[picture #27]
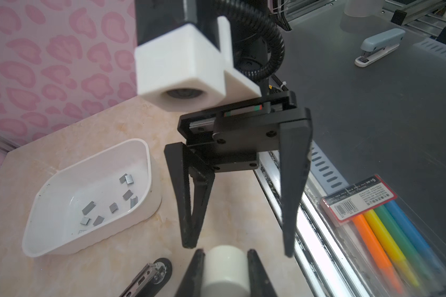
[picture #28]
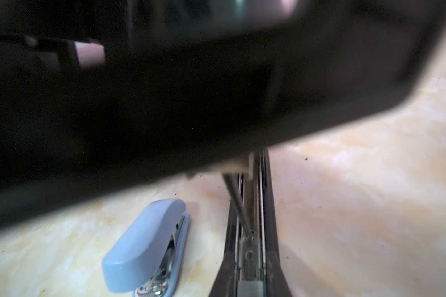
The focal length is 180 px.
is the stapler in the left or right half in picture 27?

right

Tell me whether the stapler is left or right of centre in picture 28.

left

